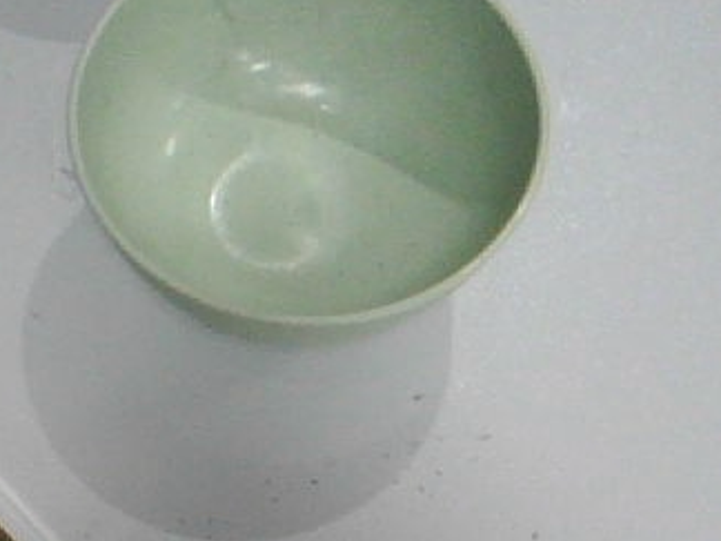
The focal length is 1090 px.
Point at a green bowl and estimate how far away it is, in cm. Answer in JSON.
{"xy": [305, 105], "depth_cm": 35.8}
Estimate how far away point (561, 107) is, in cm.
36.9
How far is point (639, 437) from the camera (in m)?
0.327
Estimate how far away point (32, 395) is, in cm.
34.1
